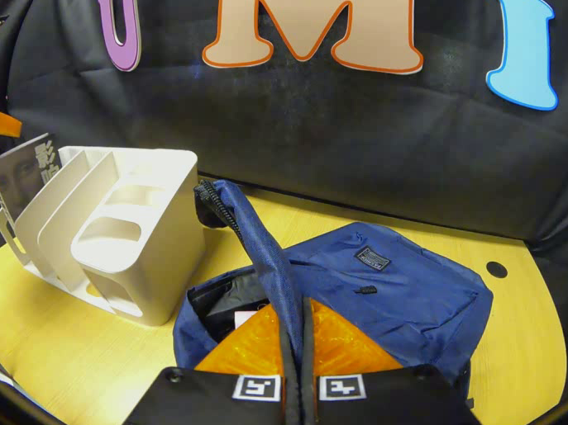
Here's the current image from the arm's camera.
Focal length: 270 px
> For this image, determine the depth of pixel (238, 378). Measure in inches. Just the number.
2.7
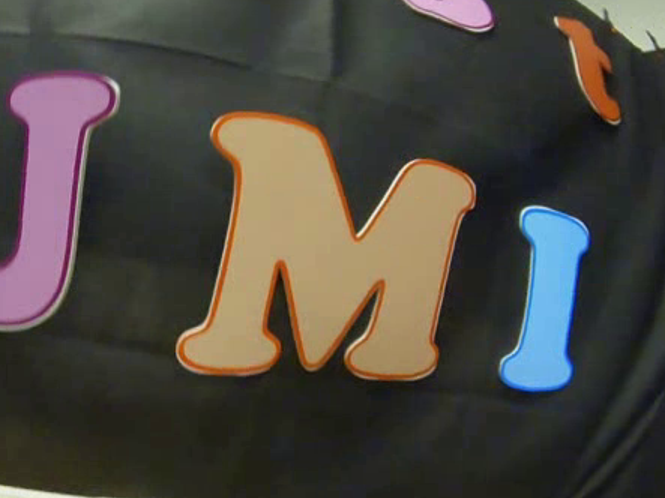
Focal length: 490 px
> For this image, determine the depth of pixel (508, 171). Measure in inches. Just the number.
23.1
